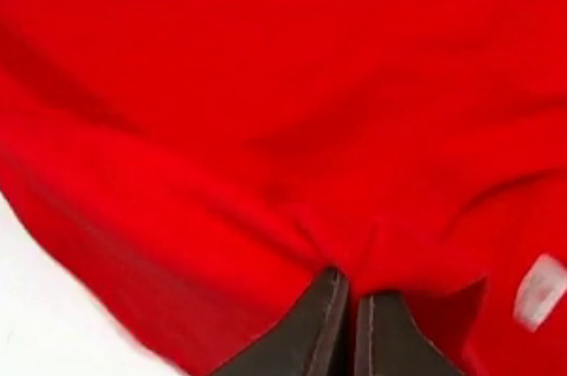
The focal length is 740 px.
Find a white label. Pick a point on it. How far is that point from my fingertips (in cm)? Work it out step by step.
Where the fingertips would meet: at (355, 292), depth ≈ 14.9 cm
White label: at (541, 290), depth ≈ 30.9 cm
Ahead = object depth − fingertip depth = 30.9 − 14.9 = 16.0 cm
Right of the fingertips ≈ 7.1 cm
Down from the fingertips ≈ 1.7 cm
Total distance = √(ahead² + right² + down²) = √(16.0² + 7.1² + 1.7²) = 17.6 cm
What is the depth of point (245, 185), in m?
0.339
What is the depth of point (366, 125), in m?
0.335
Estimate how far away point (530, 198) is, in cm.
31.8
